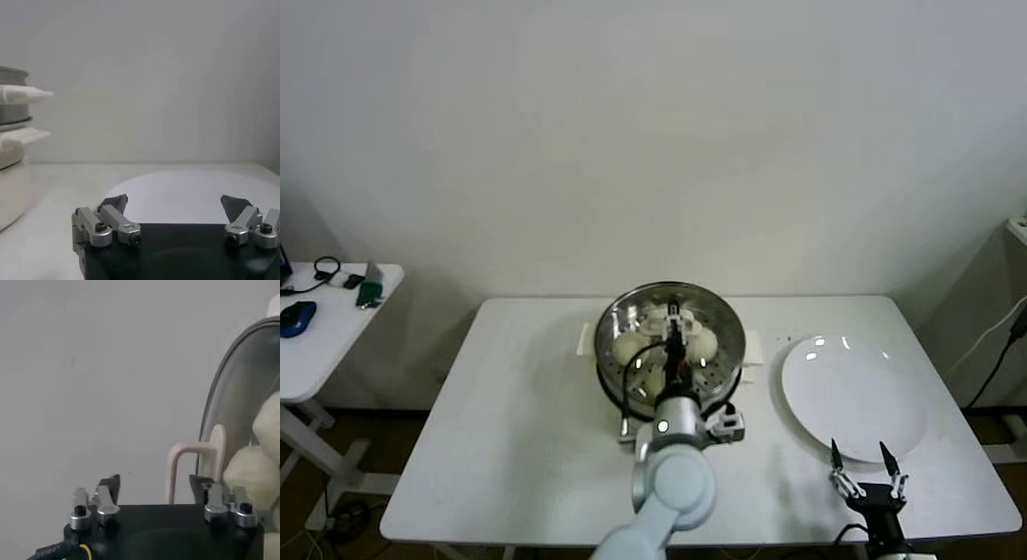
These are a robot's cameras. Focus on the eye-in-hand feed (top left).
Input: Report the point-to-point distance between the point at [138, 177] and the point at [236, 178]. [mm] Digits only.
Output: 207
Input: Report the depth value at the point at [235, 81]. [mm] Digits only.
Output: 691
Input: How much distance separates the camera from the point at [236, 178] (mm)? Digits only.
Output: 519
